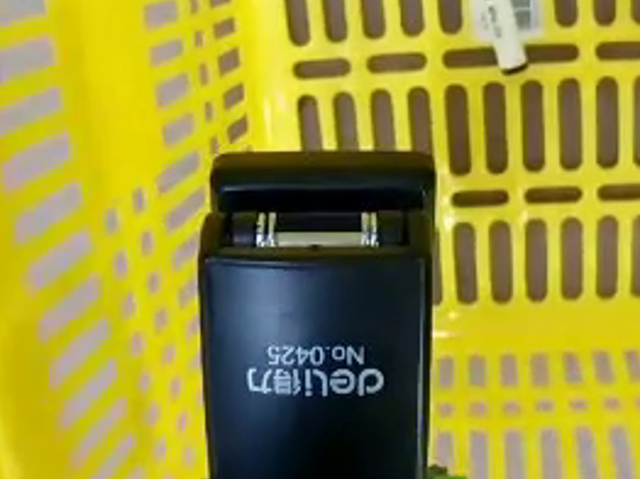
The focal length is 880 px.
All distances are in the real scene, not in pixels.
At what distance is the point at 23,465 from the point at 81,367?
32 mm

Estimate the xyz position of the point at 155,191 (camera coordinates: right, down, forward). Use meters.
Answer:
(-0.047, -0.014, 0.248)

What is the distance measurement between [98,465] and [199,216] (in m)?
0.090

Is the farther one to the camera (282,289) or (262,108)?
(262,108)

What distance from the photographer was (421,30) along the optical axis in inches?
12.39

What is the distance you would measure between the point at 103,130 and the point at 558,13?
0.172 m

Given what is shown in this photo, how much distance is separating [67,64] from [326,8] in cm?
13.5

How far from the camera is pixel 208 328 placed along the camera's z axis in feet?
0.324

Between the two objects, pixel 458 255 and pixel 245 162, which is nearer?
pixel 245 162

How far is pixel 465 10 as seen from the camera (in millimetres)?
309

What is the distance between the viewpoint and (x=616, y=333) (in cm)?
33.7

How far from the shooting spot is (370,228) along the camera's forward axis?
0.350 feet

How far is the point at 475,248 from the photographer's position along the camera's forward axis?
34.1 centimetres

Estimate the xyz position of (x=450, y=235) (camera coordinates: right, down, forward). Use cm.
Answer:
(5.0, -0.1, 33.9)

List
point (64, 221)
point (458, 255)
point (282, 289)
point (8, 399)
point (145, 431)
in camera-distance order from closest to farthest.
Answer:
point (282, 289) → point (8, 399) → point (64, 221) → point (145, 431) → point (458, 255)

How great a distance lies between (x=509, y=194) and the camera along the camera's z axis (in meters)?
0.331

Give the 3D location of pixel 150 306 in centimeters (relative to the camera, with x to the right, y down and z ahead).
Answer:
(-4.7, 1.9, 24.5)

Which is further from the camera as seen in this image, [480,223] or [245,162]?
[480,223]

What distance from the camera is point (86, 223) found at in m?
0.213

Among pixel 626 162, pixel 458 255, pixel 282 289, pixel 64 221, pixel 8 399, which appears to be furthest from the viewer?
pixel 458 255

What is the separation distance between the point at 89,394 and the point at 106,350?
0.013 m

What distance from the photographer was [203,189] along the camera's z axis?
283 mm

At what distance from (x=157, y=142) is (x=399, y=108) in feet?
0.348
